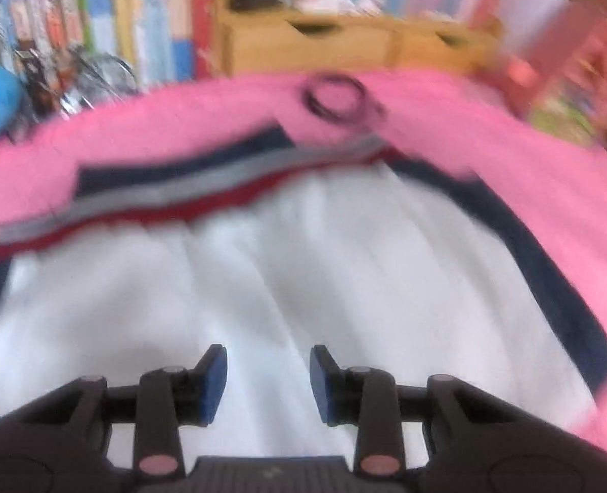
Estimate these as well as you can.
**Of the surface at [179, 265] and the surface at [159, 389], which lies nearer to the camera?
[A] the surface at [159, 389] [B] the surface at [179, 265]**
A

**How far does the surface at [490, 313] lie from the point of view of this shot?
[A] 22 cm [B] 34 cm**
A

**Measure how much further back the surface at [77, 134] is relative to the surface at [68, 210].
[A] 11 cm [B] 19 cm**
A

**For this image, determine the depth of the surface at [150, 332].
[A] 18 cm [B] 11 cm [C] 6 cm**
A

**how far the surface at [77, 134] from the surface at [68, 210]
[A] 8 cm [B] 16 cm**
B

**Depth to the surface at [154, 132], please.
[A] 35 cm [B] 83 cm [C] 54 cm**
A

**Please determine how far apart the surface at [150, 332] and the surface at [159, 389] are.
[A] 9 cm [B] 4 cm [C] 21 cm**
A

